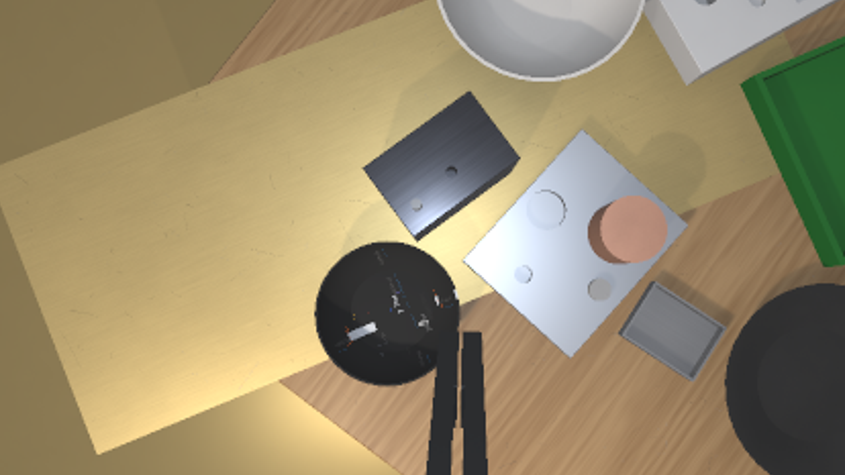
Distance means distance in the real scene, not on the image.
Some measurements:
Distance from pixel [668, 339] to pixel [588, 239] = 4.3 inches
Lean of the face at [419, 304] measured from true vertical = 89 deg
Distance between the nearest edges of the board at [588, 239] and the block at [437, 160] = 0.7 inches
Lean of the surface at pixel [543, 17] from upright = 90 deg
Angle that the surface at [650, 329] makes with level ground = 0 deg
